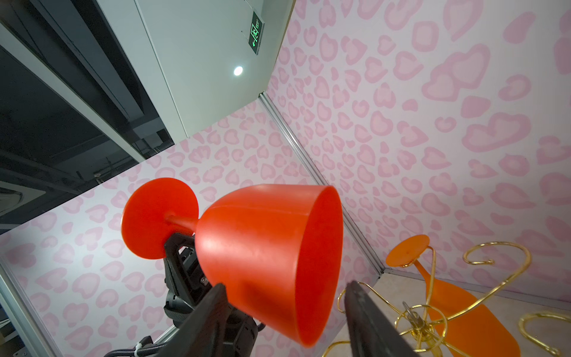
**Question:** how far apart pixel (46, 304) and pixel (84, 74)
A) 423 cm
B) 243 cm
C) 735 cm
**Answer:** B) 243 cm

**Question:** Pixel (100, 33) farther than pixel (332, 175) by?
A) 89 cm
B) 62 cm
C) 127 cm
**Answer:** A) 89 cm

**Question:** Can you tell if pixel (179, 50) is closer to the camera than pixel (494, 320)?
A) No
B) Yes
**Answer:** A) No

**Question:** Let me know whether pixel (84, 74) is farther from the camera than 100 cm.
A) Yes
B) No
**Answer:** A) Yes

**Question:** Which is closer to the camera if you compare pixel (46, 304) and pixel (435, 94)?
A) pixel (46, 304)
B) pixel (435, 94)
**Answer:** B) pixel (435, 94)

